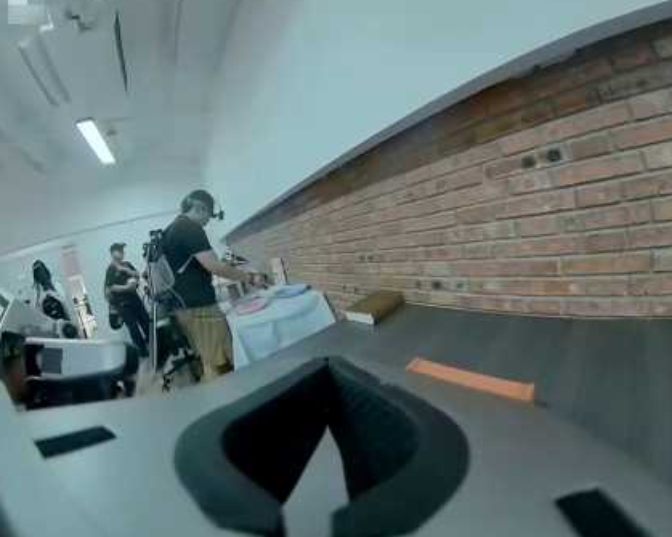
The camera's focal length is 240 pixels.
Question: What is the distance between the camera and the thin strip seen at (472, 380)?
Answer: About 39.9 cm.

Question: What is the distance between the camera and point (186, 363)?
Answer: About 241.8 cm.

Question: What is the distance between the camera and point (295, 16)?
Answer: About 79.1 cm.

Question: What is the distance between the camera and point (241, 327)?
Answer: About 131.0 cm.

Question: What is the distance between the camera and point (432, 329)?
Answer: About 76.5 cm.

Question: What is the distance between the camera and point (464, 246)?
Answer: About 75.3 cm.

